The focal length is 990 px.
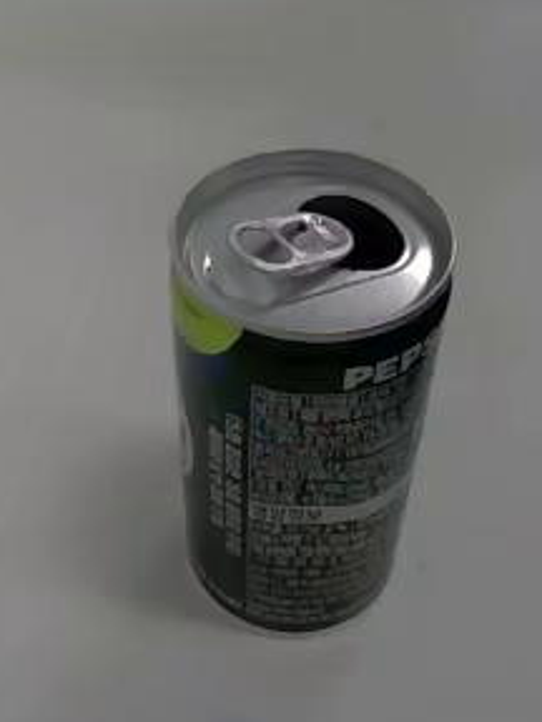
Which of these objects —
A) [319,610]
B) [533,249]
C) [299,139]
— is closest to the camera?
[319,610]

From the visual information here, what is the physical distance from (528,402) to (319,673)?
4.08 inches

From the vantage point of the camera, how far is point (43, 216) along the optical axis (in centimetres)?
34.4

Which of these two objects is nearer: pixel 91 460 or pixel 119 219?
pixel 91 460

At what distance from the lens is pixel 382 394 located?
17.8 centimetres

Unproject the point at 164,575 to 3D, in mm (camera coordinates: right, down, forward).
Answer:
(-27, 53, 248)

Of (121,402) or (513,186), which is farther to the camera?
(513,186)

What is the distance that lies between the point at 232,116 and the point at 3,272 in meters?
0.12

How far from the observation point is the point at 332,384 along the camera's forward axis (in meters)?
0.17

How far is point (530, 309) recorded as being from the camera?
0.32 meters

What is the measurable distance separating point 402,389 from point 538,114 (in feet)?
0.82

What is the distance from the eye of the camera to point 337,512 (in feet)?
0.66

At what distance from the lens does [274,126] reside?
0.38 metres

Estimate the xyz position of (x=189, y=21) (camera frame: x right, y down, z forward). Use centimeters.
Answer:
(-3.7, -15.6, 44.1)

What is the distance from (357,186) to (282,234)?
0.02 m

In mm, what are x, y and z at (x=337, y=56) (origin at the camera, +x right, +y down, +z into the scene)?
(29, -132, 420)

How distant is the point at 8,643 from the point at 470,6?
352 mm

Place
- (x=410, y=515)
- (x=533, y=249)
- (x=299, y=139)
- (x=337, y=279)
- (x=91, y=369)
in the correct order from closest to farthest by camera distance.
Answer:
1. (x=337, y=279)
2. (x=410, y=515)
3. (x=91, y=369)
4. (x=533, y=249)
5. (x=299, y=139)

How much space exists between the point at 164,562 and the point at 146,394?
0.182 feet

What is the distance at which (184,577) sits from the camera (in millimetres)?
247

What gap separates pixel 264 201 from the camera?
190 millimetres

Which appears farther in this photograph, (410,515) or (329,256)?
(410,515)

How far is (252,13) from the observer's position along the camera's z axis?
44.4 centimetres
